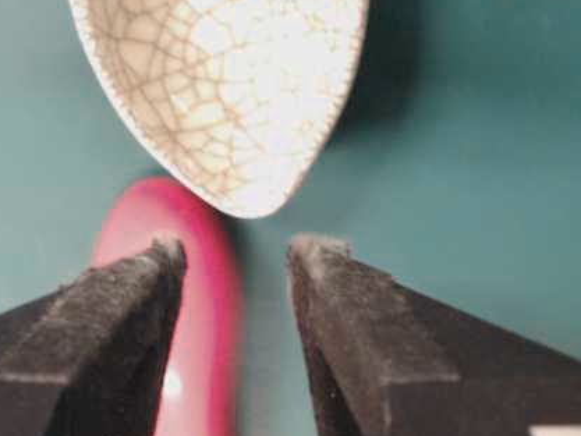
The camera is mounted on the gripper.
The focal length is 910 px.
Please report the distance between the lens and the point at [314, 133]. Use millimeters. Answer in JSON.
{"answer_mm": 202}
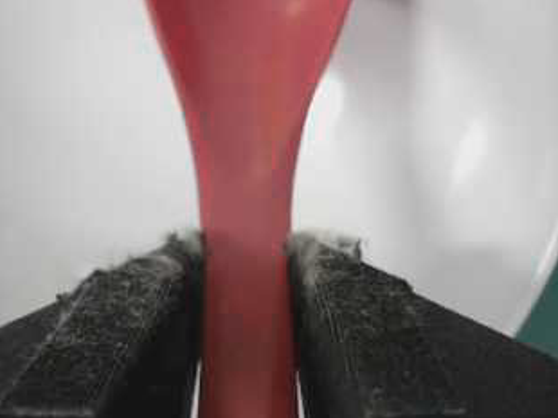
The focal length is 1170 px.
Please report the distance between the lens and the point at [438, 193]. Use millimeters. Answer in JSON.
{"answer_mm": 216}
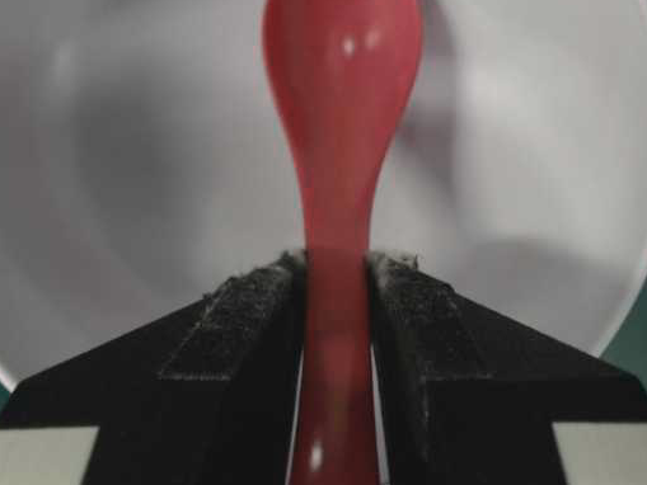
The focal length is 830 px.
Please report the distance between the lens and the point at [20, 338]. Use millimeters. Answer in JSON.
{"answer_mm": 213}
